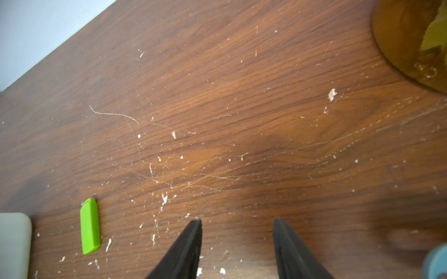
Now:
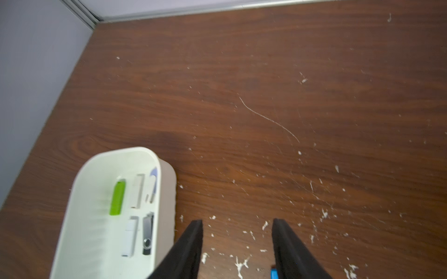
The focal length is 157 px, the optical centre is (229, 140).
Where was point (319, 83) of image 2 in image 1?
[154, 49]
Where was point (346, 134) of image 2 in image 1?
[179, 90]
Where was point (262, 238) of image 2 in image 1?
[106, 264]
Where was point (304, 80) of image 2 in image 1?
[141, 55]
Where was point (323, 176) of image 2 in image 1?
[160, 151]
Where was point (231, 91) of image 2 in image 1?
[83, 103]
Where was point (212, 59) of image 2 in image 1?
[70, 79]
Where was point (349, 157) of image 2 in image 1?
[184, 114]
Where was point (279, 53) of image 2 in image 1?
[122, 39]
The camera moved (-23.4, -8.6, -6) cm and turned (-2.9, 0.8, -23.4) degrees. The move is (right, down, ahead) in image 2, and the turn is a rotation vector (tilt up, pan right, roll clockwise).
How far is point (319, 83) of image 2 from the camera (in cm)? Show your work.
In image 1: (154, 49)
Lens distortion: small, but non-square pixels can throw off triangulation
Estimated depth ≈ 30.7 cm
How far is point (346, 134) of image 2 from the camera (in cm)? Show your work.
In image 1: (179, 90)
Lens distortion: small
Without the rotation = (179, 90) rotated by (2.9, -0.8, 23.4) degrees = (202, 64)
Parallax in x = 202 - 346 = -144 px
Pixels from centre = 202 - 229 = -27 px
Depth = (focal length · move right - pixels from centre · move ahead) / parallax = (157 · (-23.4) - (-27) · (-6)) / (-144) = (-3673.8 - 162) / (-144) = -3835.8 / (-144) = 26.6 cm
